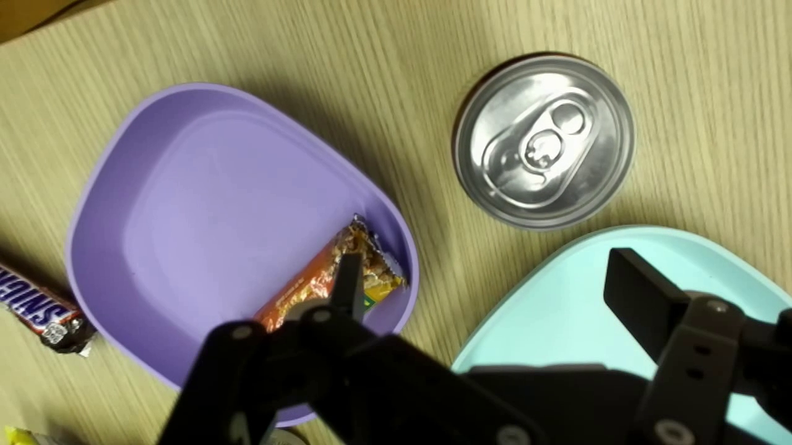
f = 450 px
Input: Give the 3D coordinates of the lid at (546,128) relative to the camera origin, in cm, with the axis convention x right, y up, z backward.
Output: 4.5, 2.7, -13.8
